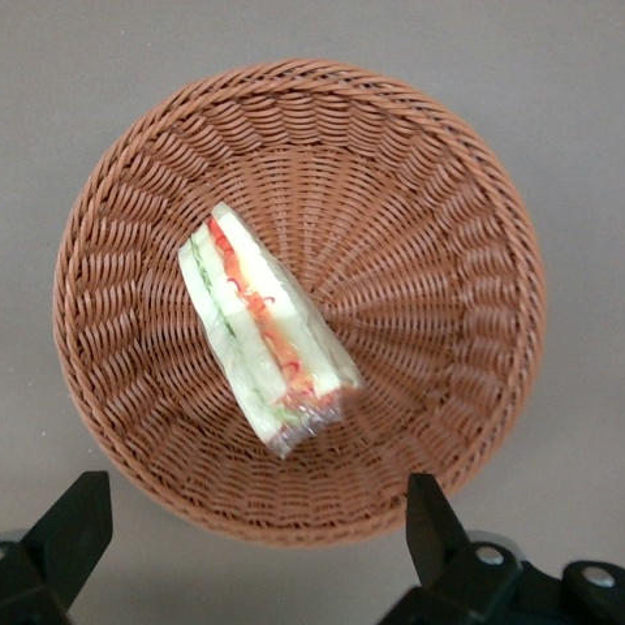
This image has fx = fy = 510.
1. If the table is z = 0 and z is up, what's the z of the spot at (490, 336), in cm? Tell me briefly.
It's 3.7 cm up.
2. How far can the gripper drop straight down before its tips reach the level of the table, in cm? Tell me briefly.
The drop is 19.7 cm.
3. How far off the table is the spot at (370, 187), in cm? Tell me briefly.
It's 1.5 cm up.
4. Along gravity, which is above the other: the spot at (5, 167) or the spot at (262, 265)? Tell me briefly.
The spot at (262, 265) is higher.
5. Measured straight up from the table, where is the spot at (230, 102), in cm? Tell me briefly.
Its height is 5.2 cm.
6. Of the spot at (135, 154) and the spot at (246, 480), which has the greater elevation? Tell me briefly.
The spot at (135, 154) is higher.
